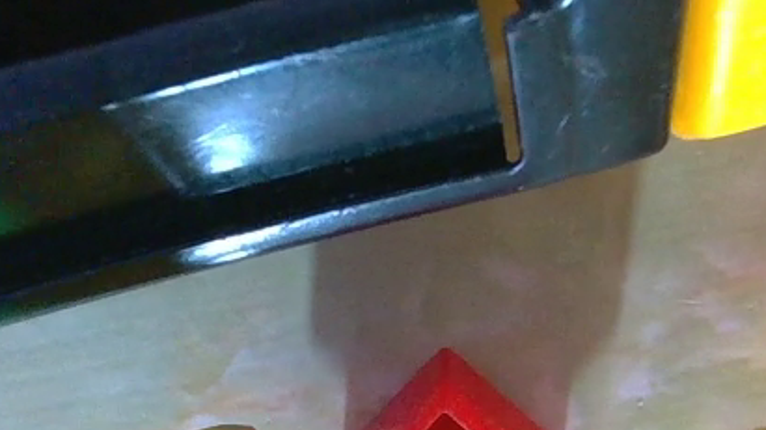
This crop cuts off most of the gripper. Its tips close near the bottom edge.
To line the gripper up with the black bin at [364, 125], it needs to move 1.2 centimeters left.
